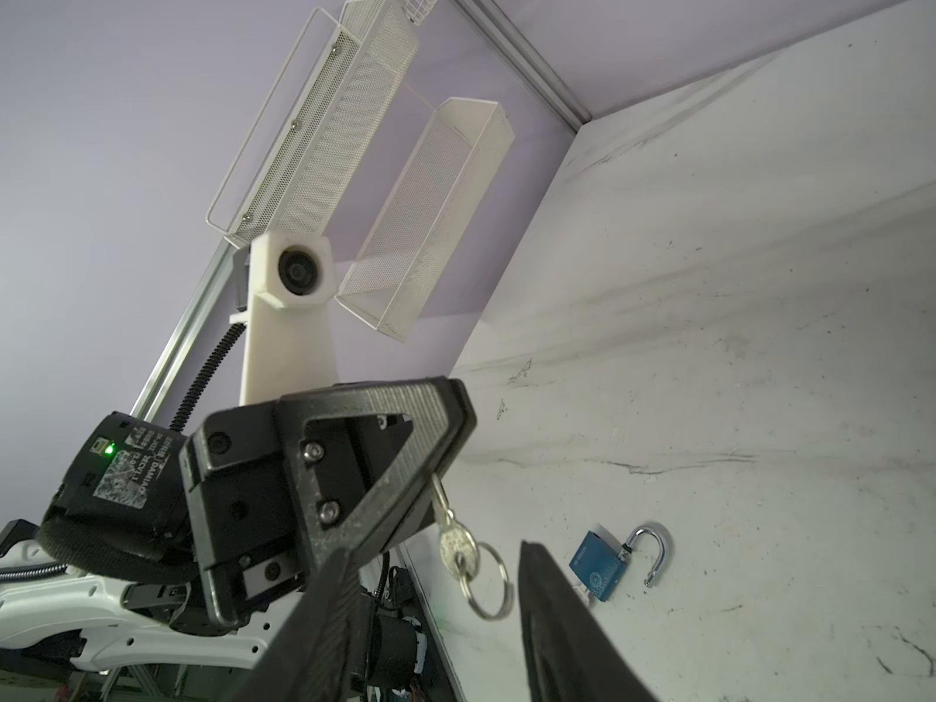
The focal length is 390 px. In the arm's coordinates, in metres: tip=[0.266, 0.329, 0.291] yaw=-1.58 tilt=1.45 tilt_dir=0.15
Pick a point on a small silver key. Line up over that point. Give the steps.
Small silver key: pixel (450, 542)
Spot straight below the gripper: below the picture
Offset right in the picture: about -0.015 m
Offset up in the picture: about 0.016 m
Picture right, in the arm's axes = (cos(yaw), sin(yaw)) = (cos(-1.58), sin(-1.58)) = (-0.009, -1.000)
Picture up, in the arm's axes = (-sin(yaw), cos(yaw)) = (1.000, -0.009)
Move = offset right * picture right + offset up * picture up = -0.015 * (-0.009, -1.000) + 0.016 * (1.000, -0.009) = (0.016, 0.015) m
Target = tip + move = (0.266, 0.329) + (0.016, 0.015) = (0.282, 0.344) m
Length of the move = sqrt(0.016^2 + 0.015^2) = 0.022 m
Lined up before moving (within 0.02 m)? 0.022 >= 0.02, so no
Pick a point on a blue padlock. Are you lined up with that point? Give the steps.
Blue padlock: pixel (602, 565)
Spot straight below the gripper: below the picture
Offset right in the picture: about -0.104 m
Offset up in the picture: about 0.102 m
Picture right, in the arm's axes = (cos(yaw), sin(yaw)) = (cos(-1.58), sin(-1.58)) = (-0.009, -1.000)
Picture up, in the arm's axes = (-sin(yaw), cos(yaw)) = (1.000, -0.009)
Move = offset right * picture right + offset up * picture up = -0.104 * (-0.009, -1.000) + 0.102 * (1.000, -0.009) = (0.103, 0.103) m
Target = tip + move = (0.266, 0.329) + (0.103, 0.103) = (0.369, 0.432) m
Length of the move = sqrt(0.103^2 + 0.103^2) = 0.146 m
Lined up (within 0.02 m)? 0.146 >= 0.02, so no
